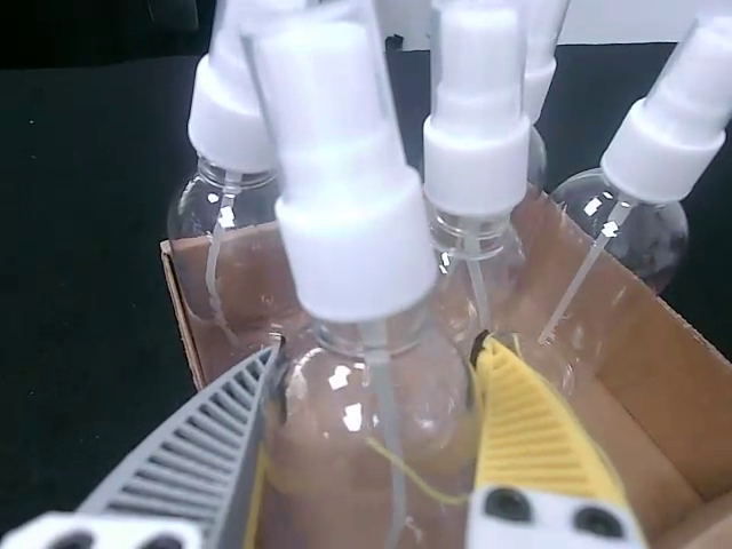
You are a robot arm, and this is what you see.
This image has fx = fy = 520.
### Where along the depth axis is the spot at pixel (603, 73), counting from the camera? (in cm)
40.0 cm or so.

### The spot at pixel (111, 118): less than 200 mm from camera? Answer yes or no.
no

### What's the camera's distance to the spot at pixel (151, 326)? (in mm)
210 mm, roughly.

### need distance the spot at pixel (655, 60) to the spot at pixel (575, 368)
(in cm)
33.3 cm or so.

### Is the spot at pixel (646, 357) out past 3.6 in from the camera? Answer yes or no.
yes

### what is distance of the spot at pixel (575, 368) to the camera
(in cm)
22.1 cm.

